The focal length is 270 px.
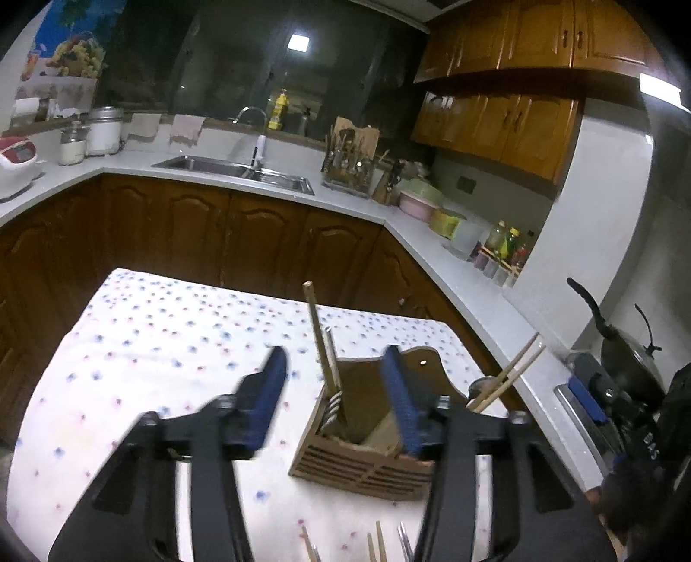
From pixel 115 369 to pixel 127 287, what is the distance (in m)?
0.192

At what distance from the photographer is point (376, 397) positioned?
0.236 metres

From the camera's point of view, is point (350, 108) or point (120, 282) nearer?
point (120, 282)

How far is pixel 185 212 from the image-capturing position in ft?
3.402

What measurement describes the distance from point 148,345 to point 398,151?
6.231 ft

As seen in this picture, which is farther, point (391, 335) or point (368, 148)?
point (368, 148)

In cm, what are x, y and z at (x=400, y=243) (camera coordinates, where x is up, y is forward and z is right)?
(17.0, 107.8, 28.0)

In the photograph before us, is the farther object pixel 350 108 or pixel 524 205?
pixel 350 108

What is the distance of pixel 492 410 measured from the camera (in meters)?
0.401

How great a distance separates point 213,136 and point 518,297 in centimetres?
176.9

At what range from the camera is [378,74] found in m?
1.426

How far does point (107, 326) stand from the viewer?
300 millimetres

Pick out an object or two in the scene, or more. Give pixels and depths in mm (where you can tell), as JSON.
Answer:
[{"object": "metal spoon", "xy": [482, 385], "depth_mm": 207}, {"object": "table", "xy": [143, 329], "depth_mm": 333}, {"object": "brown wooden utensil holder", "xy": [367, 437]}, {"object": "white countertop", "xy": [346, 203], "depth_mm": 1259}, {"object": "steel sink", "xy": [233, 171]}]

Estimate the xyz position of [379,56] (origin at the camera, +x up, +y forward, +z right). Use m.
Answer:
(1.599, 1.350, 0.332)

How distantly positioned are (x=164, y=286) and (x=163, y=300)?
42mm

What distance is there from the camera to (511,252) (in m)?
1.015

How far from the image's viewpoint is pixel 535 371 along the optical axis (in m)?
0.470

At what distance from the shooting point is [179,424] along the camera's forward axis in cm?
6.7
